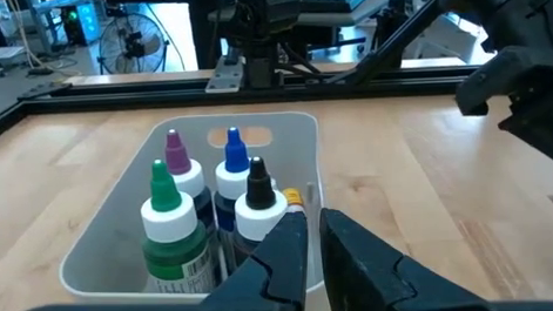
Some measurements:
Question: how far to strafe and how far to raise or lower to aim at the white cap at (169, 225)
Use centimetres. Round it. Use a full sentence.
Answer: Move 6 cm to the left and 4 cm down to align with the white cap at (169, 225).

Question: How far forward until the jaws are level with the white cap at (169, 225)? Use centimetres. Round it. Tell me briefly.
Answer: Around 7 cm to go.

